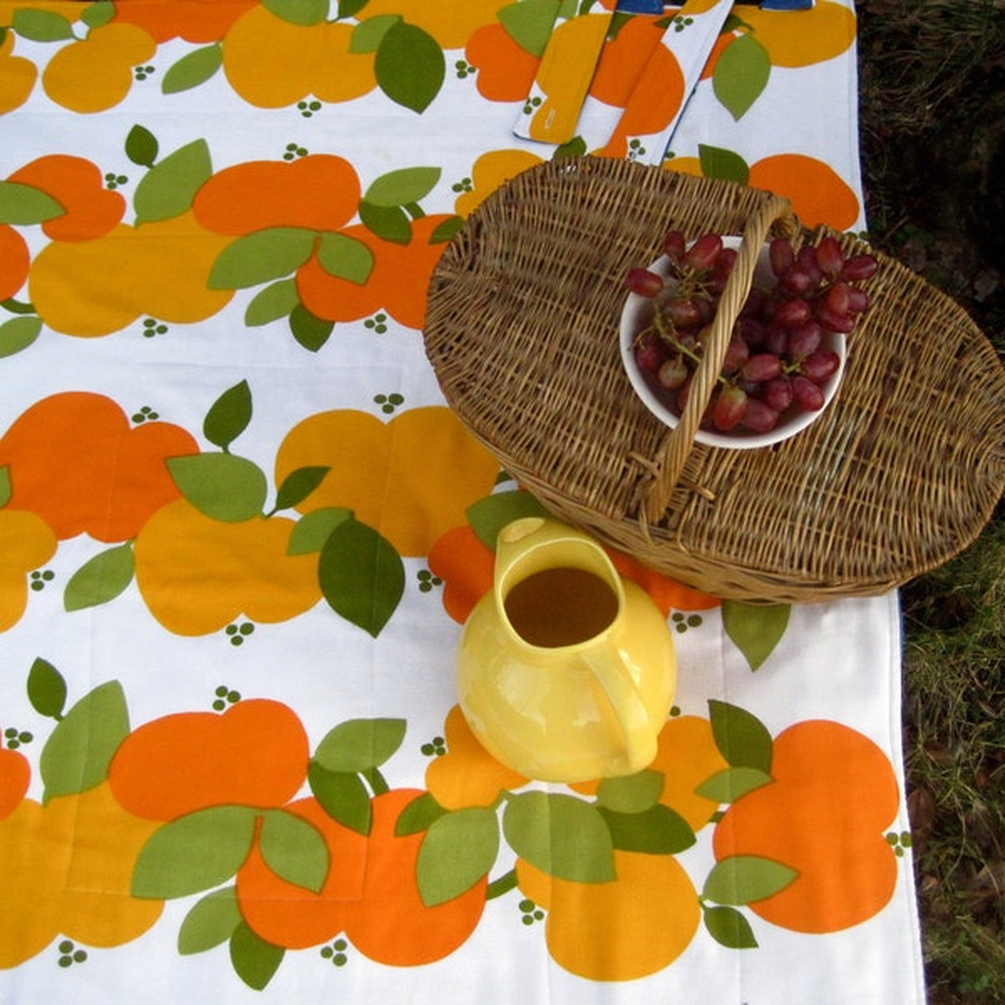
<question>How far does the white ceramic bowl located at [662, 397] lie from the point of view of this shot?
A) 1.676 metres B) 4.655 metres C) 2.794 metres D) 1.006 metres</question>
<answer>D</answer>
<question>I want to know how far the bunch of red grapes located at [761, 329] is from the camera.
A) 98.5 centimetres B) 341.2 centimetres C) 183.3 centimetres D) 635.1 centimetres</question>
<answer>A</answer>
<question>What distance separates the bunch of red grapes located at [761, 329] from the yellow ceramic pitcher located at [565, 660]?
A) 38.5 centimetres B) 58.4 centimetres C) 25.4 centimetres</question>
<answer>C</answer>
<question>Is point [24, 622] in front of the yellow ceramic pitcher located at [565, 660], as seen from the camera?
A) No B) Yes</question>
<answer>A</answer>
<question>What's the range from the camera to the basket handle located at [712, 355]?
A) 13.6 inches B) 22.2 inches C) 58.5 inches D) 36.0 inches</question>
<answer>D</answer>
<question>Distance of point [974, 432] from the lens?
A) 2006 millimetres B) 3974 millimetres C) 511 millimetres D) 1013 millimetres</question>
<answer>D</answer>
